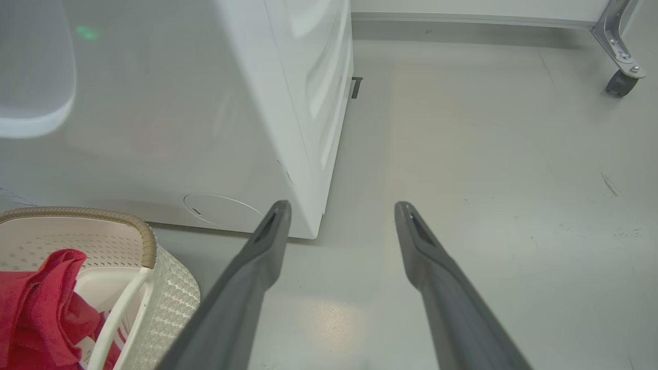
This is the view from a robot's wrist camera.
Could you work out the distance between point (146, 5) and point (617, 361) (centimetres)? 51.5 cm
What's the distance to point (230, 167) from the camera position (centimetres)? Depth: 24.2 cm.
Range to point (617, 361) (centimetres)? I'd say 26.5 cm.
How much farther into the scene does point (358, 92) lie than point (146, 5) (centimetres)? Estimated 44.6 cm.
